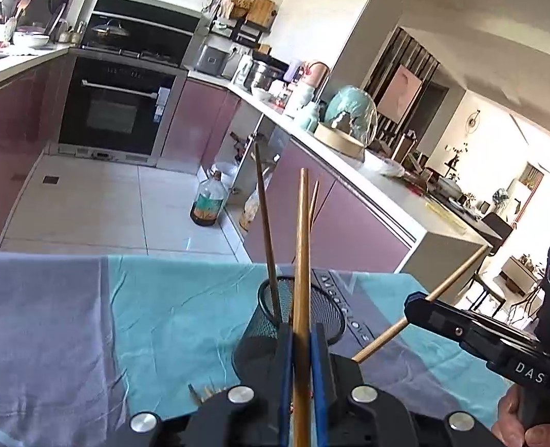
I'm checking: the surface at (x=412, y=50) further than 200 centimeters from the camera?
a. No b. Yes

b

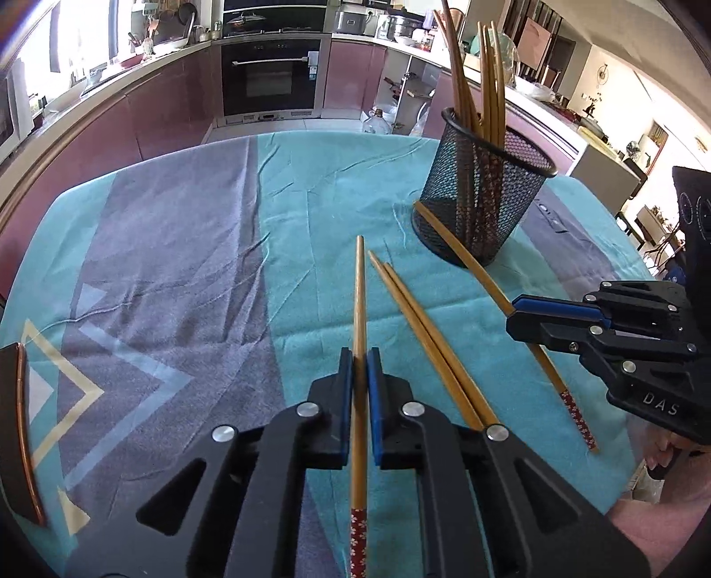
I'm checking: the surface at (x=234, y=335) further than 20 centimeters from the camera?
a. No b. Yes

a

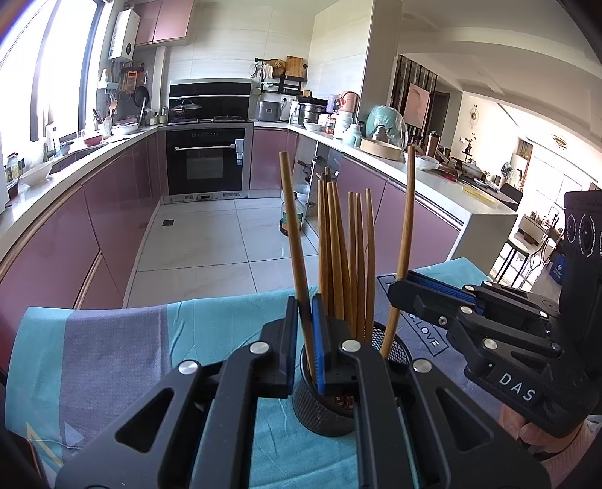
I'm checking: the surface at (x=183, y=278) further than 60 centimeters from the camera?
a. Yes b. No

a

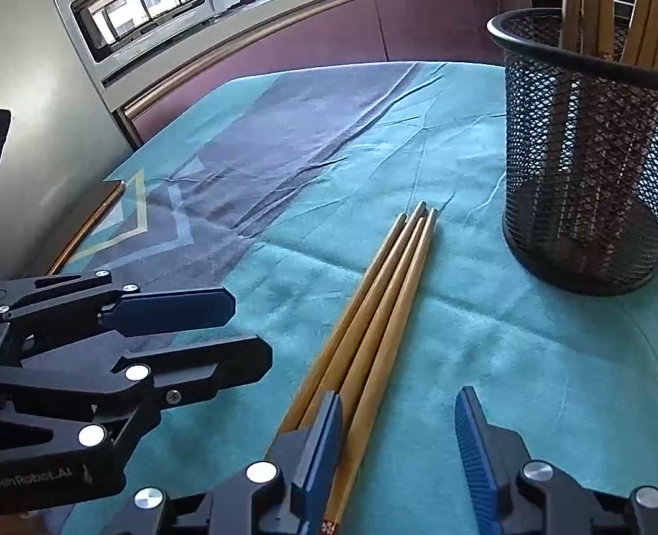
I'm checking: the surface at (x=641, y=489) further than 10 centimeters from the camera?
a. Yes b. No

b

